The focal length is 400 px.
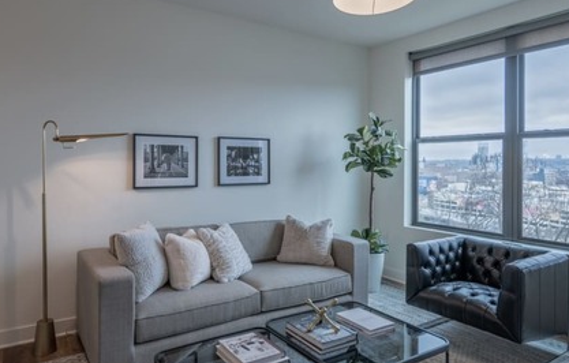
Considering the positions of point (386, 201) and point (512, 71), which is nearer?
point (512, 71)

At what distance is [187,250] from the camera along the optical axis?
2.95 metres

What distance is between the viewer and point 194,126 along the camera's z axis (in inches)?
147

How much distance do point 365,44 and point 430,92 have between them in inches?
38.8

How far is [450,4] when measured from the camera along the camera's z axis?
3704mm

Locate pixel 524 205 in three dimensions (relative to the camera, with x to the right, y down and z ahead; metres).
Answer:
(2.21, 0.21, 3.86)

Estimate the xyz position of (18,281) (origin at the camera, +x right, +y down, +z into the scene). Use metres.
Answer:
(-2.01, 0.75, 2.97)

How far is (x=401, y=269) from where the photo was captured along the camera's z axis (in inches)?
185

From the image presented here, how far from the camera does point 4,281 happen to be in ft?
9.58

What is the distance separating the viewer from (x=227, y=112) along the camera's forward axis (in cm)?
393

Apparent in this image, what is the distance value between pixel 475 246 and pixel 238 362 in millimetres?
2530

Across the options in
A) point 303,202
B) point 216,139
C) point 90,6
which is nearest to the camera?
point 90,6

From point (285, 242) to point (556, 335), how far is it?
2.14 m

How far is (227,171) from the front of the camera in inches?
155

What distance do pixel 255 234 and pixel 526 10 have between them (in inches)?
124

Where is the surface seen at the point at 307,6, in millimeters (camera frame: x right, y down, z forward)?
(209, -1630, 3684)

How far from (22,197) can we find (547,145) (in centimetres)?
440

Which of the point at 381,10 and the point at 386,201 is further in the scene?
the point at 386,201

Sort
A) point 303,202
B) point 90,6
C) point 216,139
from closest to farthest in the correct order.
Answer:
point 90,6
point 216,139
point 303,202

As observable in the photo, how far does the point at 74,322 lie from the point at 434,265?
2984mm

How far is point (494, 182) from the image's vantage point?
4093mm

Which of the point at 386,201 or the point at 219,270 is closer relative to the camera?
the point at 219,270

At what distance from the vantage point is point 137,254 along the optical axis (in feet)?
8.88
